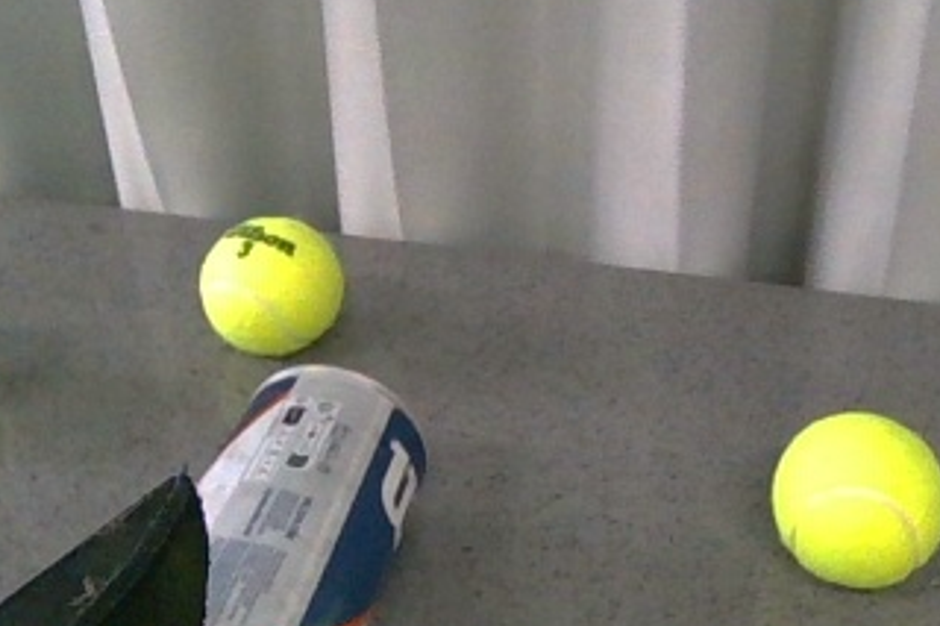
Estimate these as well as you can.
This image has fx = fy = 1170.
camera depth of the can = 40.8 cm
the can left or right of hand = Left
